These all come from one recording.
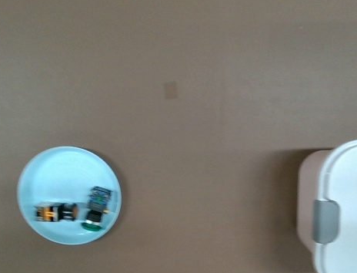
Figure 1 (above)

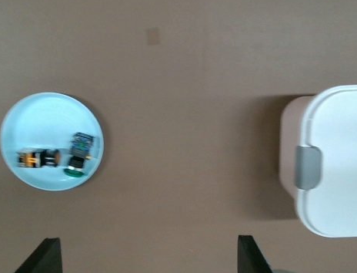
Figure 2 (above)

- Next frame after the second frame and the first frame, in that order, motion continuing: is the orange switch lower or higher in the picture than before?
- lower
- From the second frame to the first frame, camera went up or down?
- up
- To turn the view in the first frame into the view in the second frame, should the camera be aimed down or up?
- down
